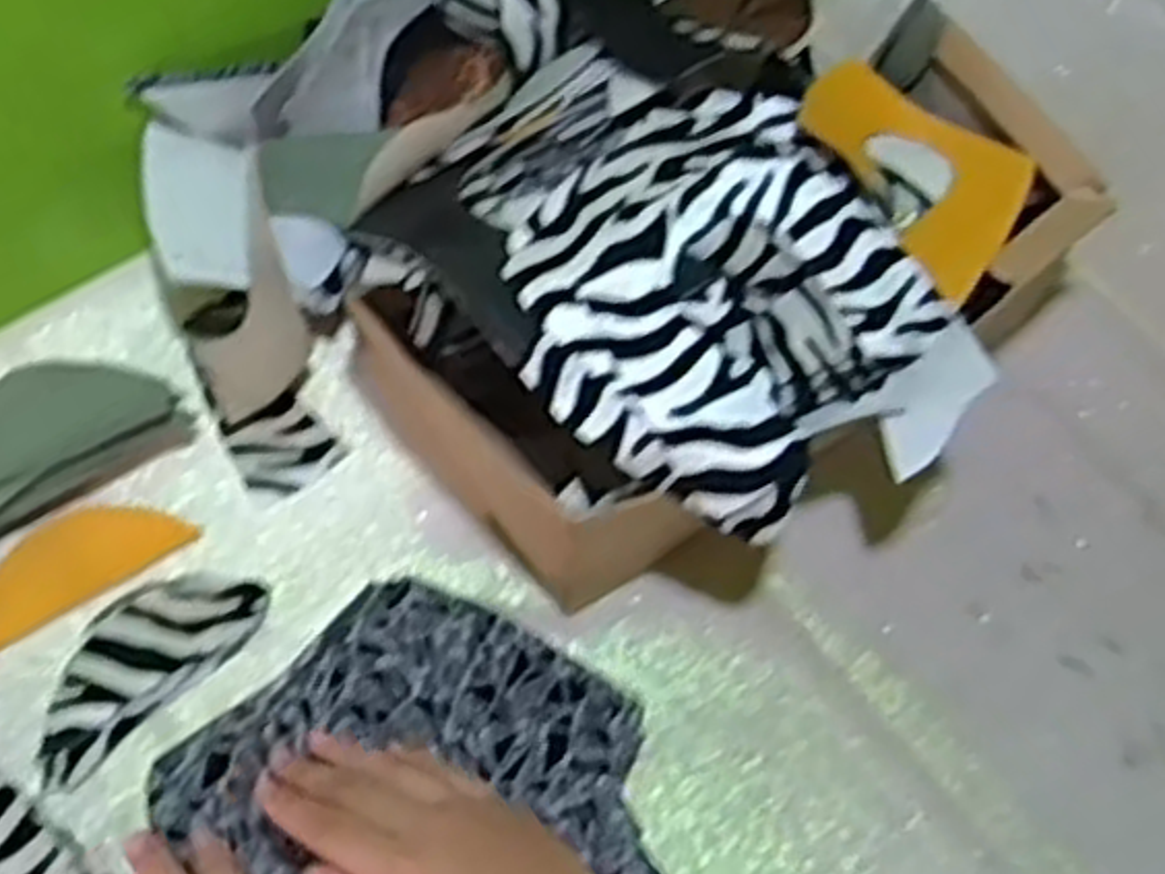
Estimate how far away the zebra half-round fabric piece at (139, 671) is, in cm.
61.9
